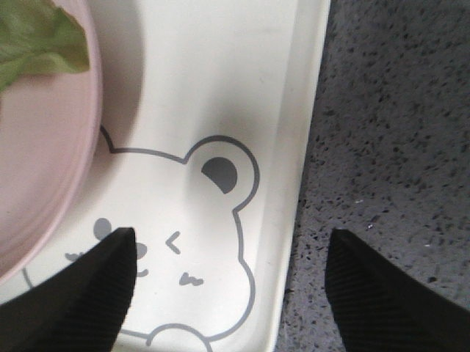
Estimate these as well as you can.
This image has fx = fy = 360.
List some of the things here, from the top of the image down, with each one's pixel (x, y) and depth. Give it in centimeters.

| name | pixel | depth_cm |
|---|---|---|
| green leaf | [37, 37] | 15.9 |
| white tray | [208, 104] | 16.5 |
| pink bowl | [49, 125] | 17.1 |

